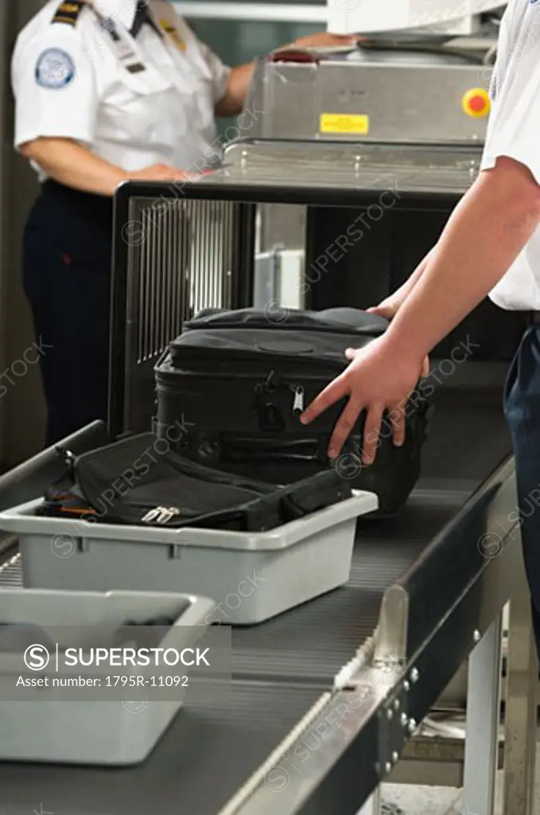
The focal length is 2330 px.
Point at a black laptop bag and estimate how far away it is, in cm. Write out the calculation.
Position in the image: (177, 493)
Opposite edges: (53, 485), (348, 497)
Span in pixels = sqrt((348 - 53)^2 + (497 - 485)^2) = 295 px
Real span ≈ 36.1 cm
Depth = focal length * real span / span in pixels = 2330 * 36.1 / 295 = 285.1 cm
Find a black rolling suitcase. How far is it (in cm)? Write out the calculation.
Position in the image: (270, 396)
Opposite edges: (163, 357), (419, 454)
Span in pixels = sqrt((419 - 163)^2 + (454 - 357)^2) = 274 px
Real span ≈ 36.9 cm
Depth = focal length * real span / span in pixels = 2330 * 36.9 / 274 = 313.8 cm
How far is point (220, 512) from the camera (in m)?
2.740
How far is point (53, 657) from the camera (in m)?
2.380
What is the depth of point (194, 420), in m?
3.144
